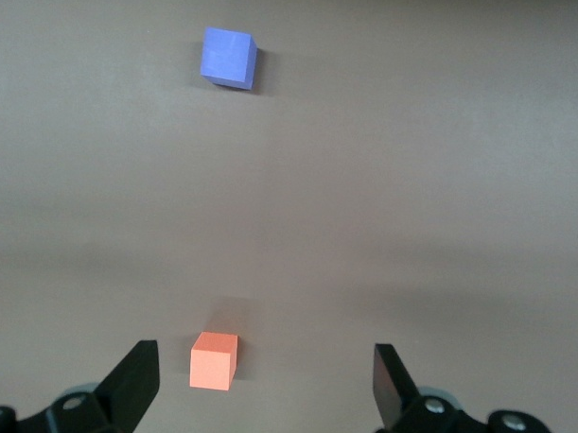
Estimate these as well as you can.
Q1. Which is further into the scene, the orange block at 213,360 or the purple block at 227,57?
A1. The more distant is the orange block.

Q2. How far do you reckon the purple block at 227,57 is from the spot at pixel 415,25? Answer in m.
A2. 0.270 metres or so.

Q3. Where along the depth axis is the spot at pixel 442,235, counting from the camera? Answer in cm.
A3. Depth: 56.3 centimetres.

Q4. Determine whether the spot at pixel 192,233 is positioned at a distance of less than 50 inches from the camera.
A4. Yes.

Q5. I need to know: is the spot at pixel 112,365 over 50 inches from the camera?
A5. No.

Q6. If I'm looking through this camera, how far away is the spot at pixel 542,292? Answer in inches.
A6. It's roughly 22.5 inches from the lens.

